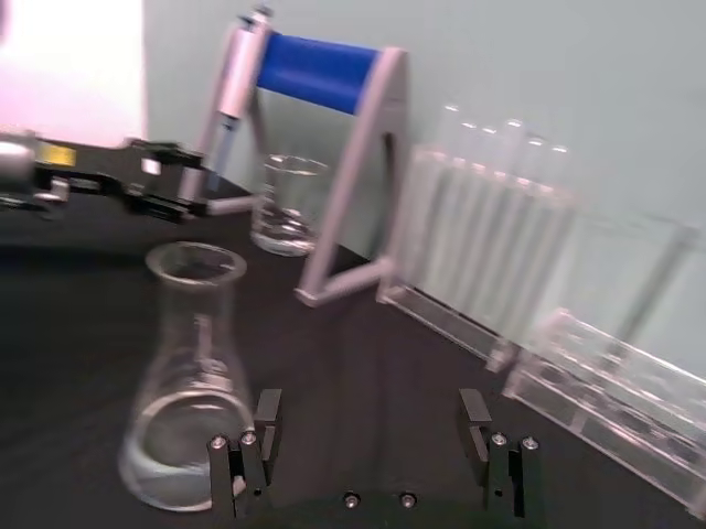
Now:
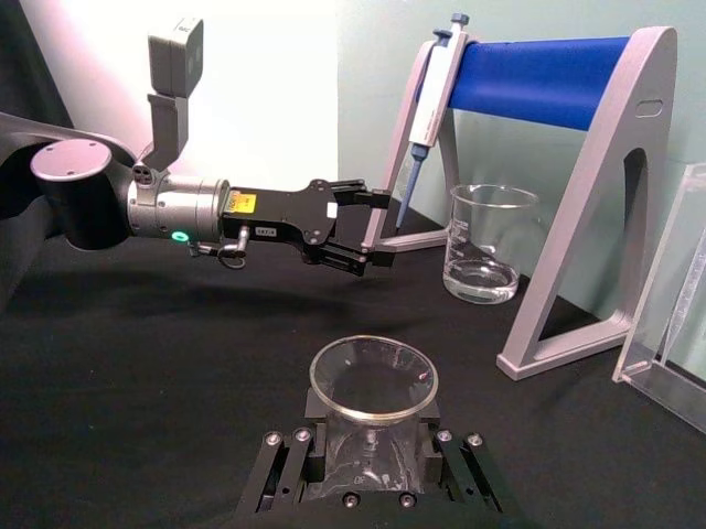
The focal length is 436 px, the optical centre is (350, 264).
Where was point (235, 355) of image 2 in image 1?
[53, 306]
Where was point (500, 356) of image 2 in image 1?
[299, 290]
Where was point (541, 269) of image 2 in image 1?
[327, 220]
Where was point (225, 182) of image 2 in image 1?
[34, 134]
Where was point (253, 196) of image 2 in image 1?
[72, 150]
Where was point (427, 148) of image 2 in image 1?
[237, 120]
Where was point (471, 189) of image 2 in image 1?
[277, 159]
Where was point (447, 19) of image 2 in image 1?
[252, 6]
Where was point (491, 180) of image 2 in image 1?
[293, 153]
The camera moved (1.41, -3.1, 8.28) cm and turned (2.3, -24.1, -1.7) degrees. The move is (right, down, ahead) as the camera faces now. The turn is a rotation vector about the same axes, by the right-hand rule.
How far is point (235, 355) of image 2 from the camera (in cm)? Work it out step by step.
In image 1: (53, 306)
Lens distortion: small
Corrected for the turn = (53, 306) rotated by (-2.3, 24.1, 1.7) degrees = (270, 311)
Shift in y = 311 - 355 = -44 px
Pixels from centre = 311 - 264 = 47 px
Depth = (focal length * move down - pixels from centre * move ahead) / shift = (436 * (-3.1) - 47 * 8.28) / (-44) = (-1351.6 - 389.16) / (-44) = -1740.76 / (-44) = 39.6 cm
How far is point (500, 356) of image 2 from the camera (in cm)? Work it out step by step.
In image 1: (299, 290)
Lens distortion: small
Corrected for the turn = (299, 290) rotated by (-2.3, 24.1, 1.7) degrees = (486, 311)
Shift in y = 311 - 356 = -45 px
Pixels from centre = 311 - 264 = 47 px
Depth = (focal length * move down - pixels from centre * move ahead) / shift = (436 * (-3.1) - 47 * 8.28) / (-45) = (-1351.6 - 389.16) / (-45) = -1740.76 / (-45) = 38.7 cm
